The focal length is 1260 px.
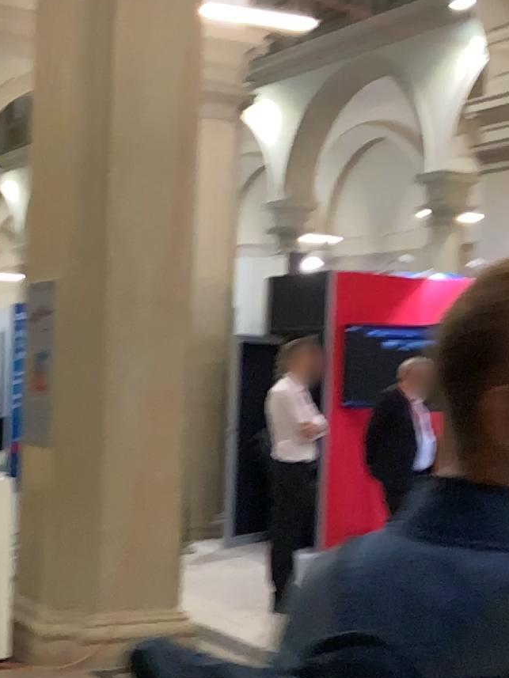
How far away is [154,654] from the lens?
3.78 feet

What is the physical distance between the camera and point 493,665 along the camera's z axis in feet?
3.56

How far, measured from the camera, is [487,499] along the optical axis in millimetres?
1188

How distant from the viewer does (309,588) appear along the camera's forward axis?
1245mm

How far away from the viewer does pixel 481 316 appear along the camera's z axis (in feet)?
3.95

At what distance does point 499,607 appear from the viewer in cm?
111
